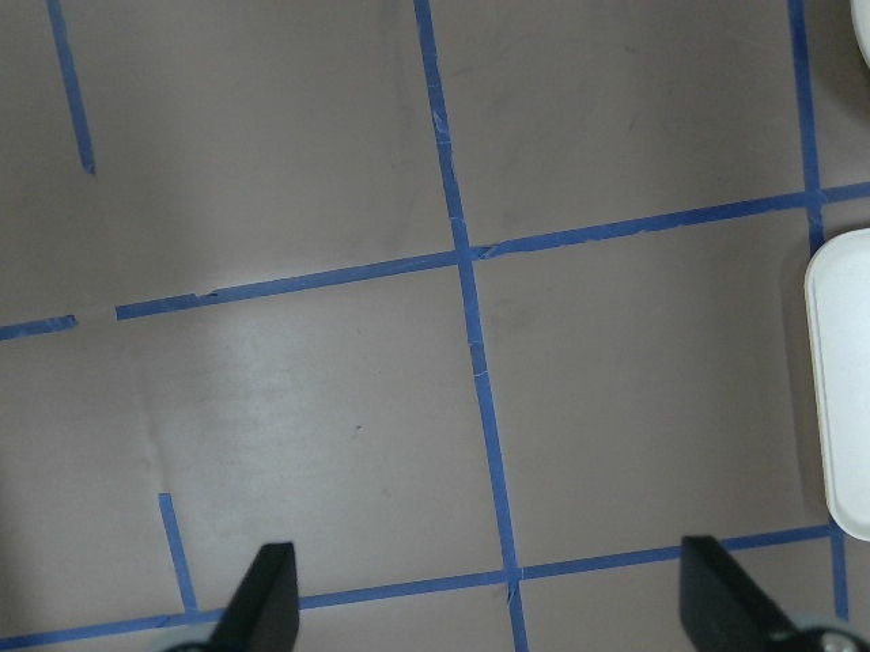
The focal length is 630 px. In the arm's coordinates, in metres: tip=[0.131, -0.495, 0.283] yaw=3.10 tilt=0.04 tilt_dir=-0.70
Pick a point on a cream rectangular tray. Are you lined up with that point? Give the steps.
Cream rectangular tray: at (843, 394)
Spot straight below the gripper: (470, 375)
Offset right in the image ≈ 0.260 m
Offset up in the image ≈ -0.018 m
Image right, in the arm's axes = (cos(yaw), sin(yaw)) = (cos(3.10), sin(3.10)) = (-0.999, 0.042)
Image up, in the arm's axes = (-sin(yaw), cos(yaw)) = (-0.042, -0.999)
Move = offset right × image right + offset up × image up = 0.260 × (-0.999, 0.042) + (-0.018) × (-0.042, -0.999) = (-0.259, 0.029) m
Goal = tip + move = (0.131, -0.495) + (-0.259, 0.029) = (-0.128, -0.466) m
Length of the move = √((-0.259)² + 0.029²) = 0.261 m
Lined up (within 0.02 m)? 0.261 ≥ 0.02, so no
